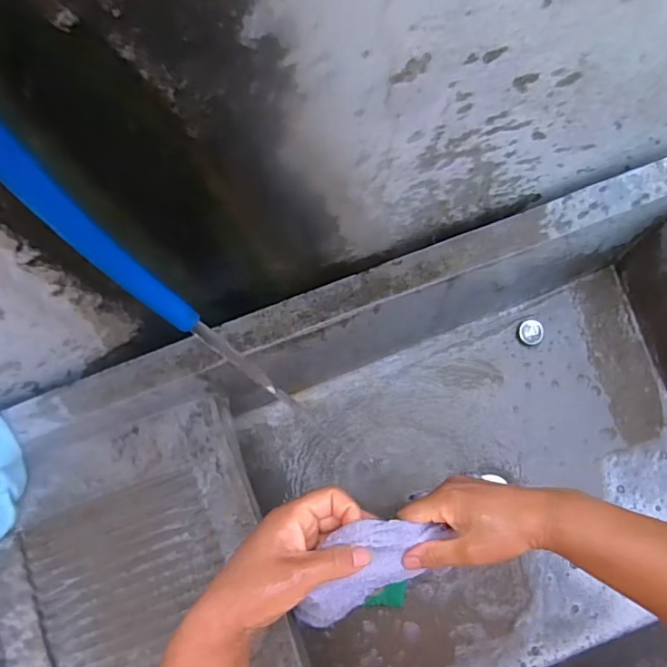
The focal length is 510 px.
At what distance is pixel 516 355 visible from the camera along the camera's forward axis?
66.6 cm

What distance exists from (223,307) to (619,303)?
52.0cm

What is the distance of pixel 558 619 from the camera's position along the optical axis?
0.560 metres

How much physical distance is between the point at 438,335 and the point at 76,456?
445mm

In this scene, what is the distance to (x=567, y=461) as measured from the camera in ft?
2.027

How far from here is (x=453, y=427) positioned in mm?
654

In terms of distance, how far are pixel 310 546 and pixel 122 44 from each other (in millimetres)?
304

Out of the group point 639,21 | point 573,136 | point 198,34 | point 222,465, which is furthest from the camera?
point 222,465

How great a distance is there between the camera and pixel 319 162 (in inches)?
14.74

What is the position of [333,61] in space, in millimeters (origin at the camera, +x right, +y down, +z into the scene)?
(5, -138, 305)

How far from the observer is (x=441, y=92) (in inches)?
14.04

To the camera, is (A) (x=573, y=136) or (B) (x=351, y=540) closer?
(B) (x=351, y=540)

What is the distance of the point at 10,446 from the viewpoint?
50.6 cm

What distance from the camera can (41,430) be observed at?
0.512 metres

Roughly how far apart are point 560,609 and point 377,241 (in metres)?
0.505

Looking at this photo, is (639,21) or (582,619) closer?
(639,21)

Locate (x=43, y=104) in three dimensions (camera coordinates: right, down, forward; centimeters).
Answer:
(-12.5, -9.6, 27.6)

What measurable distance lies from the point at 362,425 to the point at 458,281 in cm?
24.0

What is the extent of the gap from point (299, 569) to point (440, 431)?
375 mm

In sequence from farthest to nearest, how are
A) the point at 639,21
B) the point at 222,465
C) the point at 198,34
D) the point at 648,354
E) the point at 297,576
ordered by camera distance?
the point at 648,354 > the point at 222,465 > the point at 639,21 > the point at 297,576 > the point at 198,34

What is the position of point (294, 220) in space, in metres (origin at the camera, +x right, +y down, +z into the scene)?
(-0.024, -0.080, 0.429)

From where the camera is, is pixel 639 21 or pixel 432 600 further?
pixel 432 600

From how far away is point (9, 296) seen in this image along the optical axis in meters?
0.397
